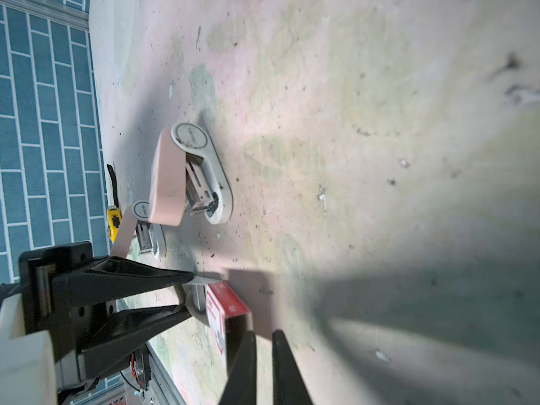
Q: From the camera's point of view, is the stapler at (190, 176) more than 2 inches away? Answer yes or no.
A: yes
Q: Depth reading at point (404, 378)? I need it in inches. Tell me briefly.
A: The range from the camera to point (404, 378) is 2.9 inches.
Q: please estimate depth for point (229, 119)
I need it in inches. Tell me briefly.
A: From the lens, point (229, 119) is about 5.5 inches away.
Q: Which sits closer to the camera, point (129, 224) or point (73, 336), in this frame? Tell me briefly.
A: Checking point (129, 224) against point (73, 336), the one with less depth is point (73, 336).
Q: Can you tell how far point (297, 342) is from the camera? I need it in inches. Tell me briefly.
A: Relative to the camera, point (297, 342) sits at a depth of 4.2 inches.
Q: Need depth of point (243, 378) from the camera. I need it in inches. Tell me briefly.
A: Seen from the camera, point (243, 378) lies at a depth of 2.6 inches.
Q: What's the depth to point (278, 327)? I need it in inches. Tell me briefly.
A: The range from the camera to point (278, 327) is 4.6 inches.
